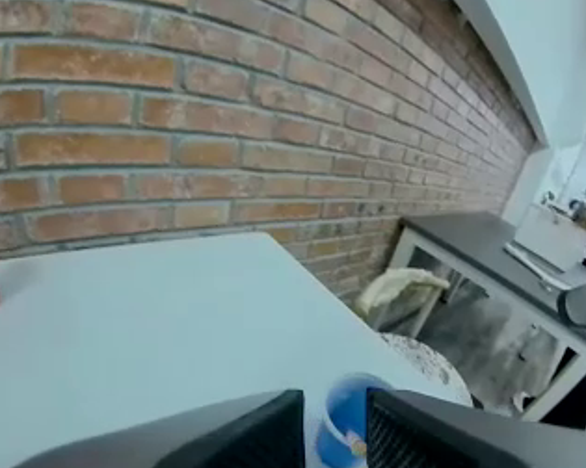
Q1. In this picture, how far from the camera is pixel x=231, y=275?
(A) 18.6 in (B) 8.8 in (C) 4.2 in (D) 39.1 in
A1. A

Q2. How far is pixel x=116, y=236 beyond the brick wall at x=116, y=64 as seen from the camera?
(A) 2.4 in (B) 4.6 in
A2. B

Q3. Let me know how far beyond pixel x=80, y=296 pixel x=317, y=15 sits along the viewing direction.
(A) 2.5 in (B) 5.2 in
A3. B

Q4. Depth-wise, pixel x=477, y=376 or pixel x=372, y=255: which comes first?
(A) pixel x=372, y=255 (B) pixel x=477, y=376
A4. A

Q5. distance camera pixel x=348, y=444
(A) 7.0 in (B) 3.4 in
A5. A

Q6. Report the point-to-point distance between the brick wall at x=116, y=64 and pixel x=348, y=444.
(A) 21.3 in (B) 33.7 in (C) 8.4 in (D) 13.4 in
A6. A

